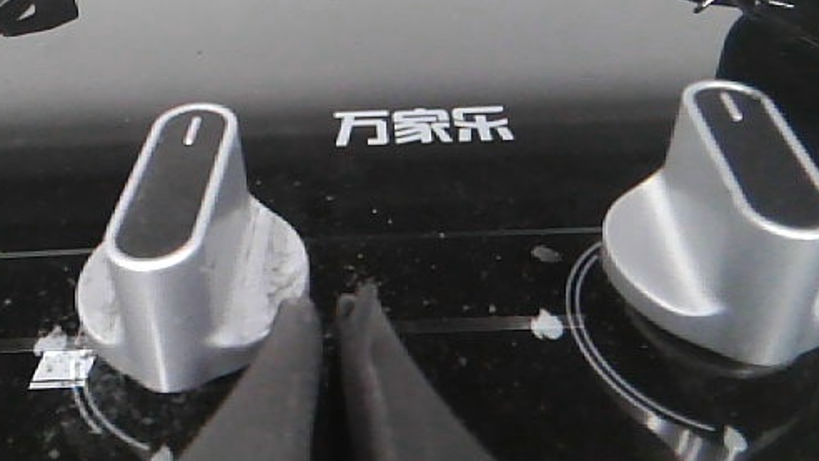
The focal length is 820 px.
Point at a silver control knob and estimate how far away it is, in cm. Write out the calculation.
Pixel: (721, 248)
Opposite edges: (682, 336), (801, 146)
Size in pixels = sqrt((801 - 682)^2 + (336 - 146)^2) = 224 px
Real size: about 3.9 cm
Depth = focal length * real size / size in pixels = 820 * 3.9 / 224 = 14.3 cm
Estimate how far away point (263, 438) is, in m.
0.076
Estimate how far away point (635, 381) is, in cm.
15.3
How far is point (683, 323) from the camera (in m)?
0.144
